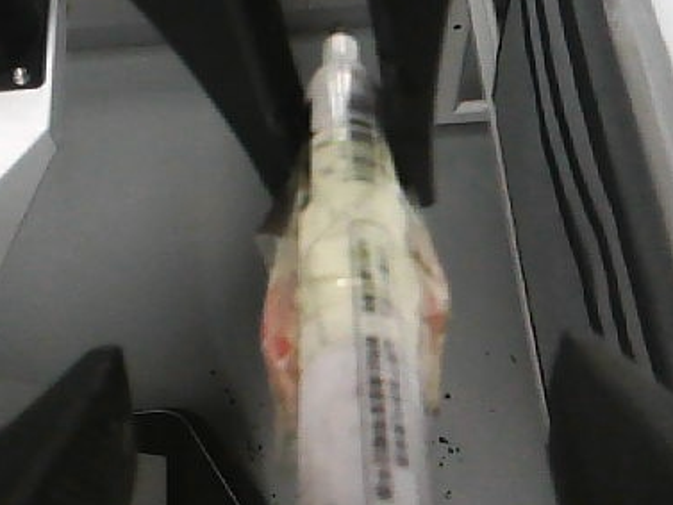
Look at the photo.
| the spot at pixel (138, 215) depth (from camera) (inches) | 50.3 |
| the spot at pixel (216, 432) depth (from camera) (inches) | 44.5 |
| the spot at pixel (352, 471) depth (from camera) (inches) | 3.5 |
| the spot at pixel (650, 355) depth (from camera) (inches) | 17.6 |
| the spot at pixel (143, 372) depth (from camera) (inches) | 46.7 |
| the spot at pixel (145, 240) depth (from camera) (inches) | 49.6 |
